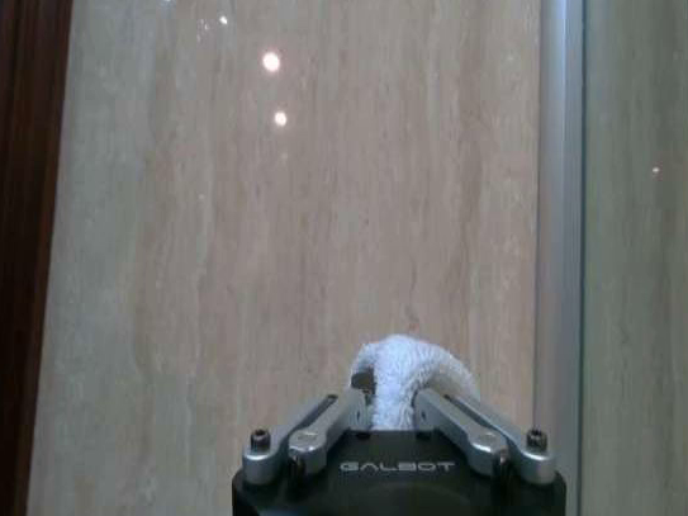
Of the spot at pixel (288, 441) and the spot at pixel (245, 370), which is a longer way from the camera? spot at pixel (245, 370)
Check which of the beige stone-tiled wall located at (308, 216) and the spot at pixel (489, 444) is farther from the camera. beige stone-tiled wall located at (308, 216)
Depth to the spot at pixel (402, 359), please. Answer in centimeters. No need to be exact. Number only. 18
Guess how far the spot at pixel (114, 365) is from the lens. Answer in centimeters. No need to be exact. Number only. 40
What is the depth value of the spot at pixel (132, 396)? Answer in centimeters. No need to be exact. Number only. 40
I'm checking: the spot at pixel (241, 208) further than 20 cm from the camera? Yes
